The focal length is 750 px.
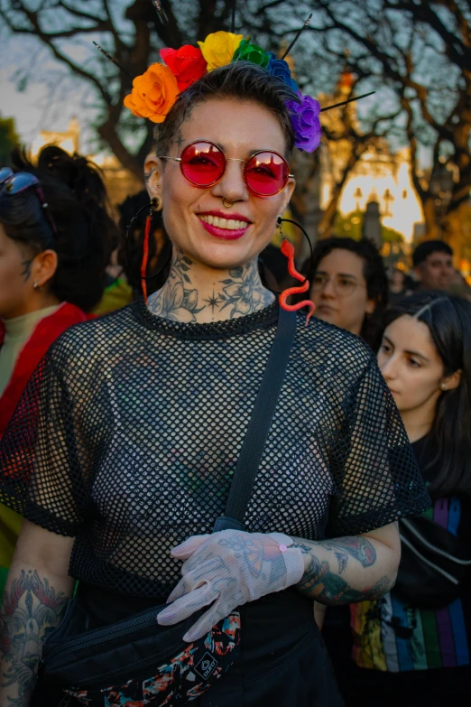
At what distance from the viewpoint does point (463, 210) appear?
1566cm

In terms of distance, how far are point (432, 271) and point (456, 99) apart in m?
6.28

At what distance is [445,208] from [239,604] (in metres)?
14.4

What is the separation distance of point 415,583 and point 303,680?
108 centimetres

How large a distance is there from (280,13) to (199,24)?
1671 millimetres

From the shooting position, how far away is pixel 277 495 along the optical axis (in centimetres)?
180

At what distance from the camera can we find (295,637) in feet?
6.15

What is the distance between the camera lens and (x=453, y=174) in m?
15.5

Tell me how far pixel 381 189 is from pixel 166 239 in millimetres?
39912

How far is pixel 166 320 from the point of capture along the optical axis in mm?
2000

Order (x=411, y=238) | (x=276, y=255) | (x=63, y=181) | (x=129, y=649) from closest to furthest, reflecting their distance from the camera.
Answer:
(x=129, y=649)
(x=63, y=181)
(x=276, y=255)
(x=411, y=238)

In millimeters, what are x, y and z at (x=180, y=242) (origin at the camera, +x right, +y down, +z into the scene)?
(-147, -295, 2002)

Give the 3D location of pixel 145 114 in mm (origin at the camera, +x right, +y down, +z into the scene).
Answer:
(-247, -658, 2072)

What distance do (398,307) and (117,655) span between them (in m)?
2.40

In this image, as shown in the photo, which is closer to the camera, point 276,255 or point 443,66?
point 276,255

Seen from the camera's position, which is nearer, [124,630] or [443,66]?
[124,630]

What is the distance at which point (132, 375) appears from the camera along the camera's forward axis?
6.29ft

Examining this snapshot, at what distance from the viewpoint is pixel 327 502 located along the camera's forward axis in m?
1.91

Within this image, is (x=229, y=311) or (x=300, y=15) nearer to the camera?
(x=229, y=311)

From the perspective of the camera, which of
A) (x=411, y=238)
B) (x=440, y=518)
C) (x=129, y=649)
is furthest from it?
(x=411, y=238)

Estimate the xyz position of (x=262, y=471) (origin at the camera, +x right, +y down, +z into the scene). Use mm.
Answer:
(63, 281, 1794)

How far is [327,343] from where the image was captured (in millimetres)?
1975

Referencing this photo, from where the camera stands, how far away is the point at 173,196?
1982 millimetres
